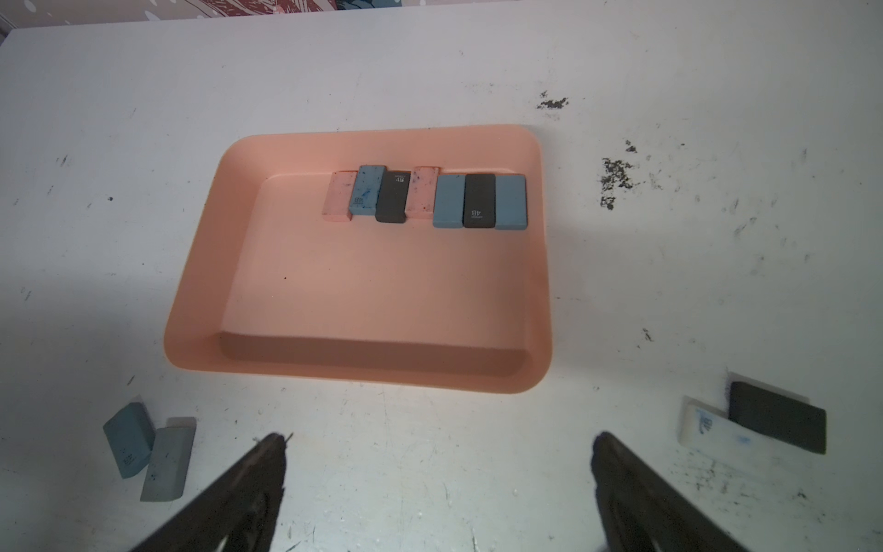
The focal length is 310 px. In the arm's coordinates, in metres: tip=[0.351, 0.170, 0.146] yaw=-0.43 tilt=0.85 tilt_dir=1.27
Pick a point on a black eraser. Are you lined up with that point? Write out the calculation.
Black eraser: pixel (774, 415)
Spot straight below the gripper: (467, 426)
Gap right in the image ~ 0.190 m
Gap up in the image ~ 0.009 m
Image right, in the arm's axes = (cos(yaw), sin(yaw)) = (cos(-0.43), sin(-0.43)) = (0.909, -0.417)
Image up, in the arm's axes = (-sin(yaw), cos(yaw)) = (0.417, 0.909)
Move = gap right * image right + gap up * image up = 0.190 * (0.909, -0.417) + 0.009 * (0.417, 0.909) = (0.176, -0.071) m
Goal = tip + move = (0.351, 0.170) + (0.176, -0.071) = (0.527, 0.099) m
Length of the move = sqrt(0.176**2 + (-0.071)**2) = 0.190 m
Lined up (within 0.02 m)? 0.190 >= 0.02, so no
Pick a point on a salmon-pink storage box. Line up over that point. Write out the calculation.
Salmon-pink storage box: pixel (366, 300)
Spot straight below the gripper: (467, 426)
Gap right in the image ~ -0.079 m
Gap up in the image ~ 0.087 m
Image right, in the arm's axes = (cos(yaw), sin(yaw)) = (cos(-0.43), sin(-0.43)) = (0.909, -0.417)
Image up, in the arm's axes = (-sin(yaw), cos(yaw)) = (0.417, 0.909)
Move = gap right * image right + gap up * image up = -0.079 * (0.909, -0.417) + 0.087 * (0.417, 0.909) = (-0.036, 0.112) m
Goal = tip + move = (0.351, 0.170) + (-0.036, 0.112) = (0.315, 0.282) m
Length of the move = sqrt((-0.036)**2 + 0.112**2) = 0.118 m
Already lined up (within 0.02 m)? 0.118 >= 0.02, so no
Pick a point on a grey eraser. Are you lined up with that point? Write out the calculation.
Grey eraser: pixel (173, 445)
Spot straight below the gripper: (467, 426)
Gap right in the image ~ -0.217 m
Gap up in the image ~ -0.015 m
Image right, in the arm's axes = (cos(yaw), sin(yaw)) = (cos(-0.43), sin(-0.43)) = (0.909, -0.417)
Image up, in the arm's axes = (-sin(yaw), cos(yaw)) = (0.417, 0.909)
Move = gap right * image right + gap up * image up = -0.217 * (0.909, -0.417) + (-0.015) * (0.417, 0.909) = (-0.204, 0.077) m
Goal = tip + move = (0.351, 0.170) + (-0.204, 0.077) = (0.147, 0.247) m
Length of the move = sqrt((-0.204)**2 + 0.077**2) = 0.218 m
Lined up (within 0.02 m)? 0.218 >= 0.02, so no
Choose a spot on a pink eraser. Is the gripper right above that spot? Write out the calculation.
Pink eraser: pixel (424, 175)
Spot straight below the gripper: (467, 426)
Gap right in the image ~ -0.031 m
Gap up in the image ~ 0.188 m
Image right, in the arm's axes = (cos(yaw), sin(yaw)) = (cos(-0.43), sin(-0.43)) = (0.909, -0.417)
Image up, in the arm's axes = (-sin(yaw), cos(yaw)) = (0.417, 0.909)
Move = gap right * image right + gap up * image up = -0.031 * (0.909, -0.417) + 0.188 * (0.417, 0.909) = (0.050, 0.184) m
Goal = tip + move = (0.351, 0.170) + (0.050, 0.184) = (0.401, 0.354) m
Length of the move = sqrt(0.050**2 + 0.184**2) = 0.191 m
Lined up (within 0.02 m)? 0.191 >= 0.02, so no
